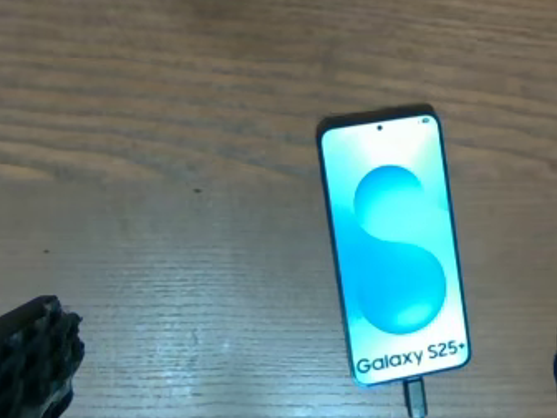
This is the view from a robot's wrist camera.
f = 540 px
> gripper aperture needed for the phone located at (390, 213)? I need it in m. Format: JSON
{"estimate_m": 0.07}
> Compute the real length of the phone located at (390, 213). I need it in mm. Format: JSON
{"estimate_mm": 159}
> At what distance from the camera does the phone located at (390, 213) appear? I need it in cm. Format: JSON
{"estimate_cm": 32}
